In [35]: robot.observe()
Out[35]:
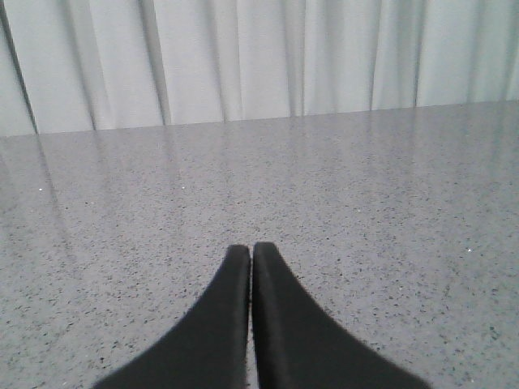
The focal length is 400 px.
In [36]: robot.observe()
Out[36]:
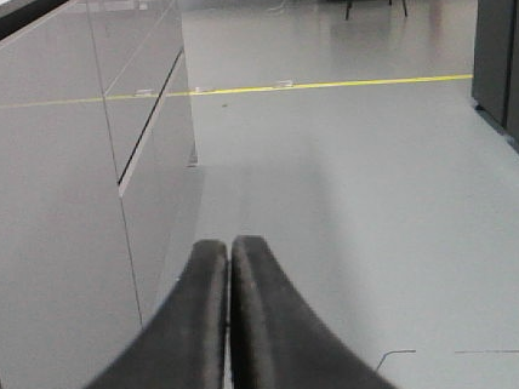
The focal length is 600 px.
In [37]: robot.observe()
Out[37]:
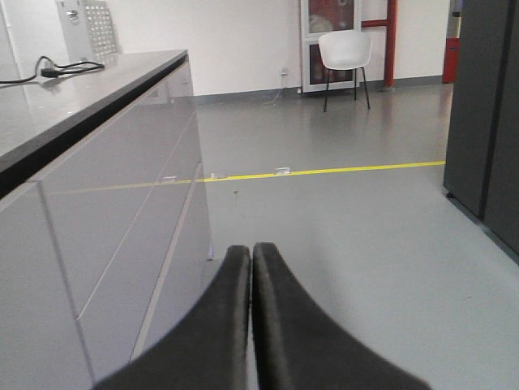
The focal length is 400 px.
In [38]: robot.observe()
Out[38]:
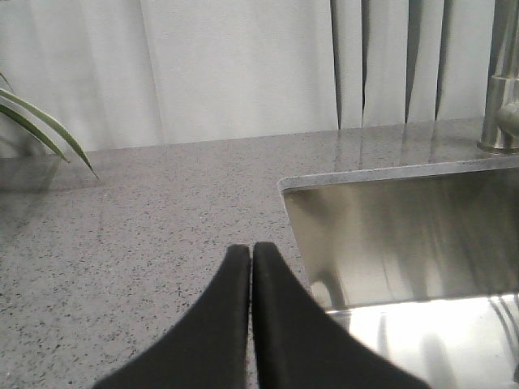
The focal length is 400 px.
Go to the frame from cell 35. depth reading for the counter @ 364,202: 0.414 meters.
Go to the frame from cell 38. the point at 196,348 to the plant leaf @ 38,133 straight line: 0.624 meters.
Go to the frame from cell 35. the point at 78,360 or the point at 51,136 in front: The point at 78,360.
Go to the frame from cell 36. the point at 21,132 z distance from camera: 0.722 meters.
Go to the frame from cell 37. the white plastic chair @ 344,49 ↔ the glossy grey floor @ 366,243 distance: 2.910 meters.
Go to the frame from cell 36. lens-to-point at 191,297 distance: 0.094 meters.
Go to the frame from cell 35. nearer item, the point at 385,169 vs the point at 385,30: The point at 385,169.
